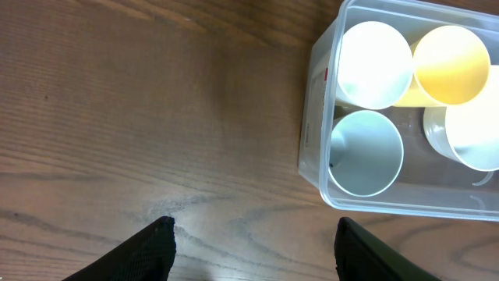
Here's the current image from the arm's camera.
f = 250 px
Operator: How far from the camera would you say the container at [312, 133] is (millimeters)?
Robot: 250 millimetres
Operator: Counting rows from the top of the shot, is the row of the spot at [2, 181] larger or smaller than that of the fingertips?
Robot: smaller
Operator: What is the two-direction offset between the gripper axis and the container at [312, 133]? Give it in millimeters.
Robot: right 60 millimetres and down 31 millimetres
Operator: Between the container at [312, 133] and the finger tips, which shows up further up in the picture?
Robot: the container at [312, 133]
